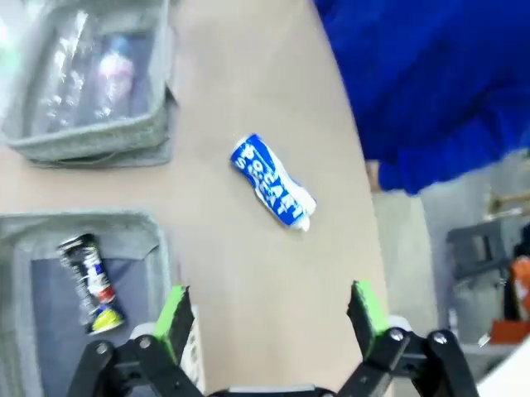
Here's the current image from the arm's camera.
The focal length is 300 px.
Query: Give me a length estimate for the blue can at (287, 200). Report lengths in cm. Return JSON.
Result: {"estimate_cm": 13.8}
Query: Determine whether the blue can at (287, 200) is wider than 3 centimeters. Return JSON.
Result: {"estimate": true}
